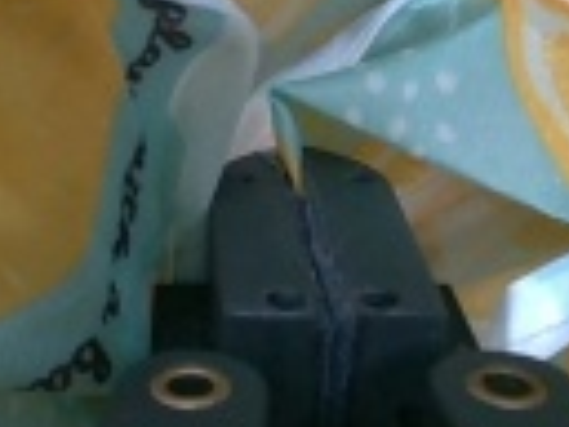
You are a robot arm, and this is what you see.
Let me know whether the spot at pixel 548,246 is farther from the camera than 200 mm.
no
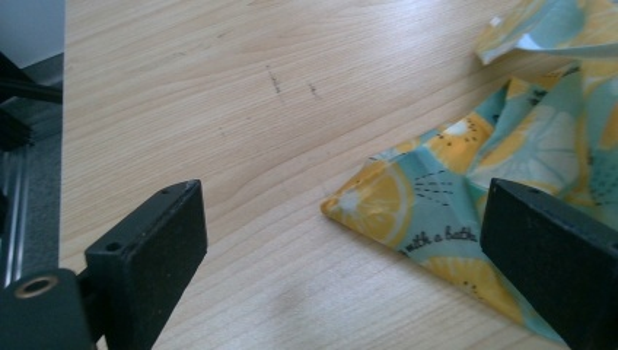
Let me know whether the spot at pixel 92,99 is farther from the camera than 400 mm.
no
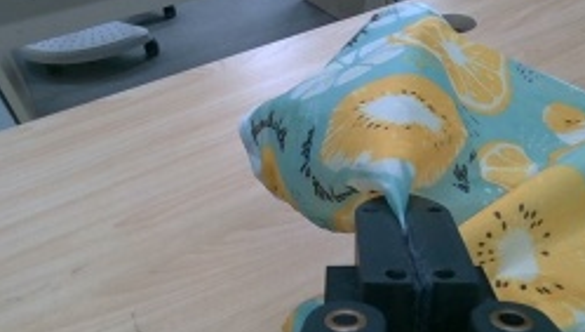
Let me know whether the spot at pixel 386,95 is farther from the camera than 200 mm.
no
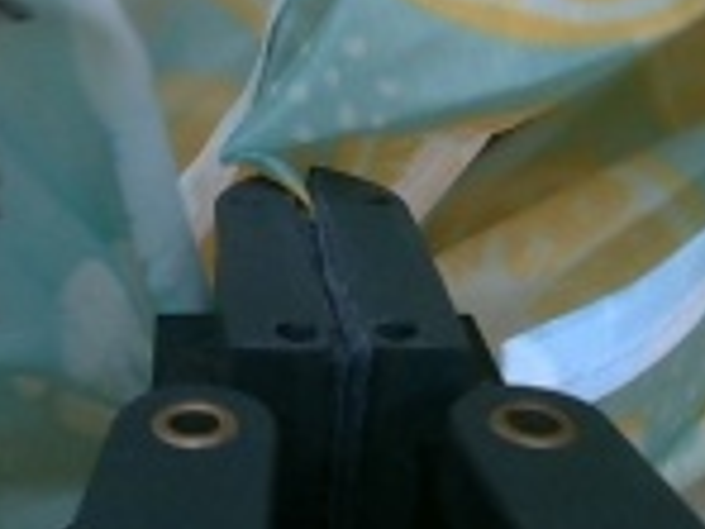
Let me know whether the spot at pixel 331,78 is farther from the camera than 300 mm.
no
